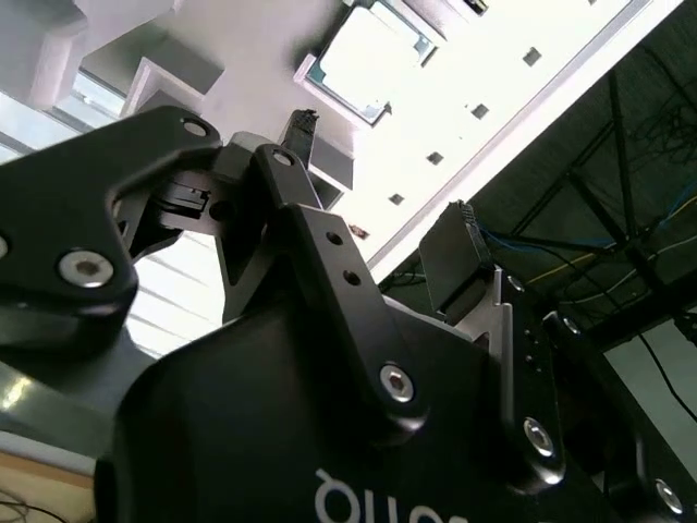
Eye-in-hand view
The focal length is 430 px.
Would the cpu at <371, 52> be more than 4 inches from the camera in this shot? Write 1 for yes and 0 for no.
1
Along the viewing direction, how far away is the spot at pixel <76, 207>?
approximately 2.7 inches
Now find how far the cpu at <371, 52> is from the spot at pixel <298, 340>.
approximately 7.7 inches
